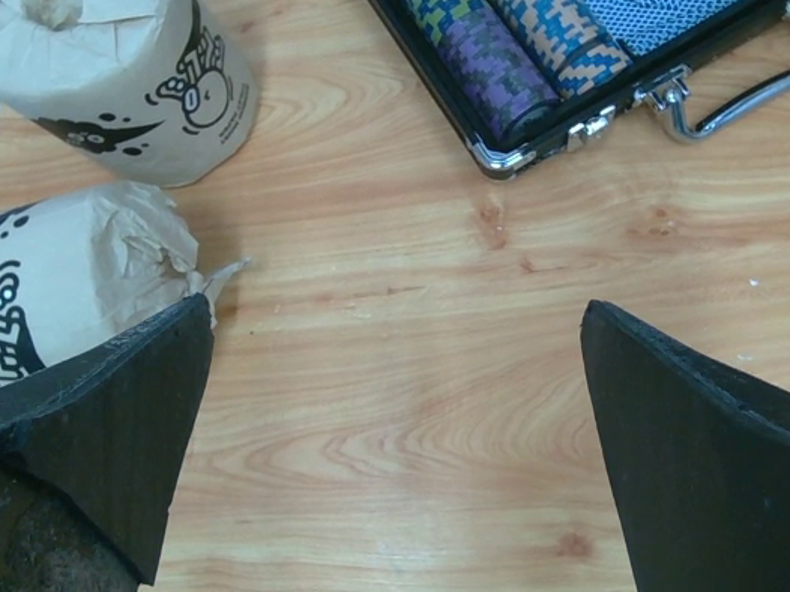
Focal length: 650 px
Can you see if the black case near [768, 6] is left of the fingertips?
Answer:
no
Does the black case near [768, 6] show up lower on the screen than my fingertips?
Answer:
No.
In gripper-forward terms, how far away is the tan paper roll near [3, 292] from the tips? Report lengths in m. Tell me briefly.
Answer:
Looks like 0.078 m.
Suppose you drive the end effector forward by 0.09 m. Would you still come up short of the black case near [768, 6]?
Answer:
yes
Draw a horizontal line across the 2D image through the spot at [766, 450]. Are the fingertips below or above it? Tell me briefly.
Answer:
In the 2D image, the fingertips are above the spot at [766, 450].
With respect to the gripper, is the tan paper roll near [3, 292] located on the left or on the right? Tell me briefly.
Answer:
Easy: left.
